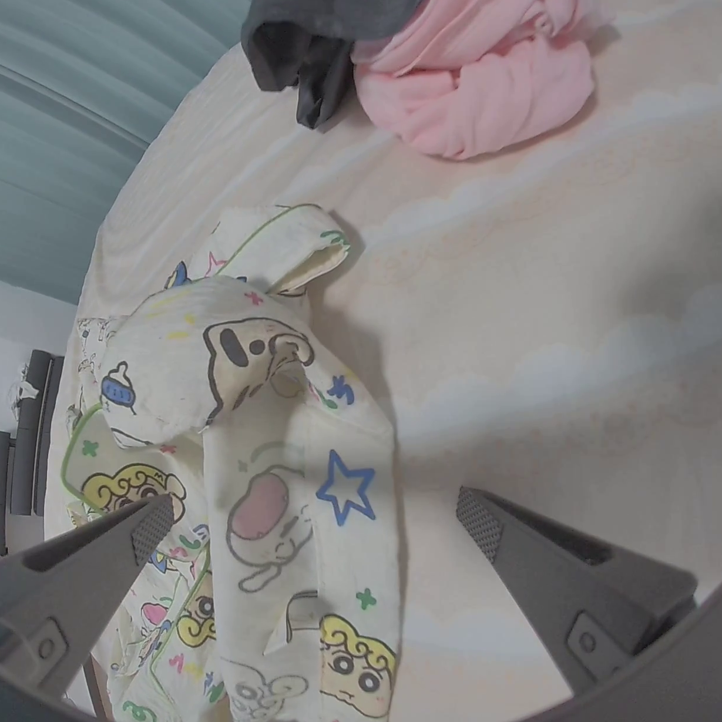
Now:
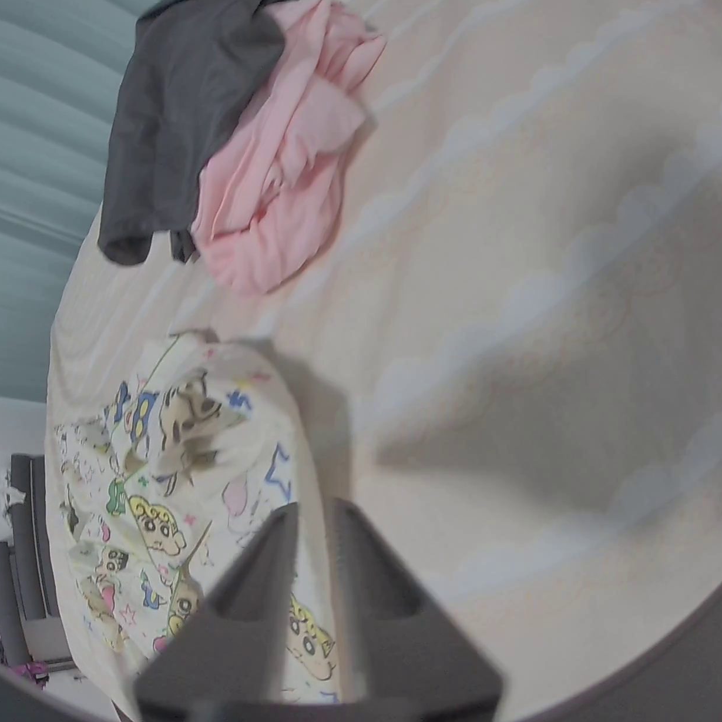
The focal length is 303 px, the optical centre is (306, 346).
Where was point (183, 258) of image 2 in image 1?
[313, 123]
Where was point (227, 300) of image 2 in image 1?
[390, 165]
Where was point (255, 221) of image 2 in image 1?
[495, 56]
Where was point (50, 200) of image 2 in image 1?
[125, 98]
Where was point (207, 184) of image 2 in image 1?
out of view
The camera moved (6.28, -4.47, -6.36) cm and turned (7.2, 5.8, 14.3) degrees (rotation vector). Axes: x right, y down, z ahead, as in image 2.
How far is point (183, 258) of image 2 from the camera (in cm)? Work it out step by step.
In image 1: (313, 123)
Lens distortion: too large to triangulate
Estimated depth ≈ 25.7 cm
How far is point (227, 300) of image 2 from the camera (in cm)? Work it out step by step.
In image 1: (390, 165)
Lens distortion: too large to triangulate
Estimated depth ≈ 21.0 cm
